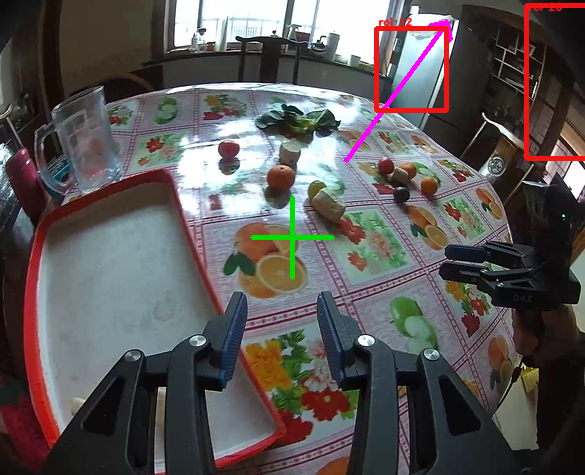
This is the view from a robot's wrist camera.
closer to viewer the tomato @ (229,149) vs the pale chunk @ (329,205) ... the pale chunk
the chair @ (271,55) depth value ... 110.0 centimeters
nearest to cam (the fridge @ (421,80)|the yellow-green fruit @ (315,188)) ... the yellow-green fruit
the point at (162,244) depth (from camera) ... 21.2 centimeters
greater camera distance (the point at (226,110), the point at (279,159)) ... the point at (226,110)
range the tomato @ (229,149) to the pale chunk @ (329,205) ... 17.4 centimeters
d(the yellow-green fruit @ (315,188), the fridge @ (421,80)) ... 166.9 centimeters
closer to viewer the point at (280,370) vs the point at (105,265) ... the point at (280,370)
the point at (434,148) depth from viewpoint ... 48.4 centimeters
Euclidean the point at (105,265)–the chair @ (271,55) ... 153.5 centimeters
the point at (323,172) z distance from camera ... 33.6 centimeters
